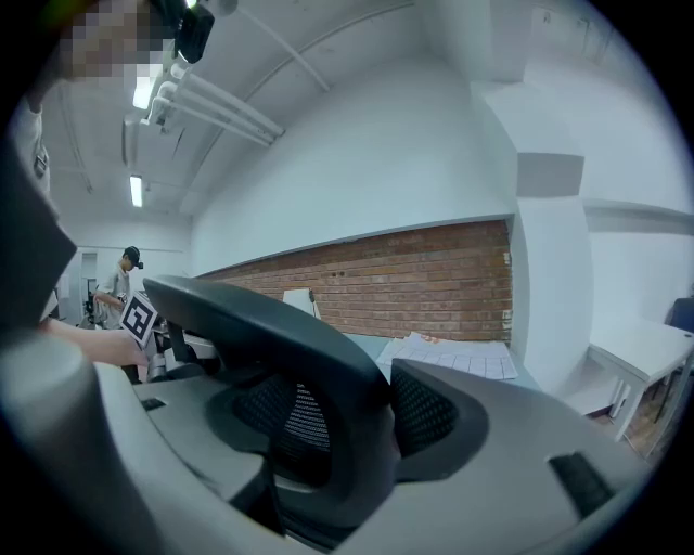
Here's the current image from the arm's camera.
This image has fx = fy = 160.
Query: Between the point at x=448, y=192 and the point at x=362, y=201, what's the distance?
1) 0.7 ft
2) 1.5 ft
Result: 2) 1.5 ft
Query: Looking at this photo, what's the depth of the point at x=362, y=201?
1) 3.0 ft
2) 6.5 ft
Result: 1) 3.0 ft
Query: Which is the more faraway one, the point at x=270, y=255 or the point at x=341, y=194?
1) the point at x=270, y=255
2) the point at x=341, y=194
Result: 1) the point at x=270, y=255
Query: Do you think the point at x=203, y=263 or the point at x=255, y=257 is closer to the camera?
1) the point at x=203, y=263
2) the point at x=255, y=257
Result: 2) the point at x=255, y=257
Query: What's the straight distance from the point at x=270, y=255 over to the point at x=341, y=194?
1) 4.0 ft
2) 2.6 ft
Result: 2) 2.6 ft
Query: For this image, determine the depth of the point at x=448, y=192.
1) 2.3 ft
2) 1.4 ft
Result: 1) 2.3 ft
